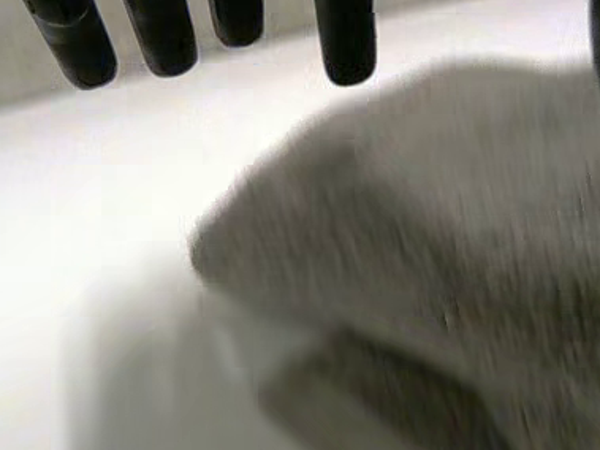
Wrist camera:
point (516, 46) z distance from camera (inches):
23.8
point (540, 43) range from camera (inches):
23.9
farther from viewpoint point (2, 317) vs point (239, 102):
point (239, 102)
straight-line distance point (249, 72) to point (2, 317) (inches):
14.4
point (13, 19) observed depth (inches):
24.0
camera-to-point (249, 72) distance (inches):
24.0
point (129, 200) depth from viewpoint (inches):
15.9
